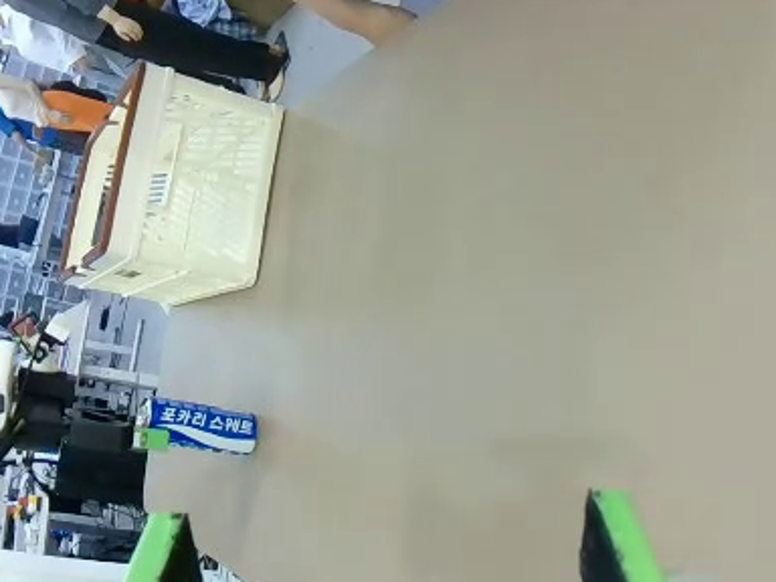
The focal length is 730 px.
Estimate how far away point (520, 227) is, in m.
0.512
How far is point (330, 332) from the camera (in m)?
0.726
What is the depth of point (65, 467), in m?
3.545
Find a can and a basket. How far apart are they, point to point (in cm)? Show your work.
Can: at (205, 427), depth ~ 81.7 cm
Basket: at (182, 180), depth ~ 88.4 cm
Difference in the image plane ~ 29.6 cm
Depth difference = 88.4 - 81.7 = 6.7 cm
Straight-line distance = sqrt(difference in the image plane**2 + depth difference**2) = sqrt(29.6**2 + 6.7**2) = 30.3 cm
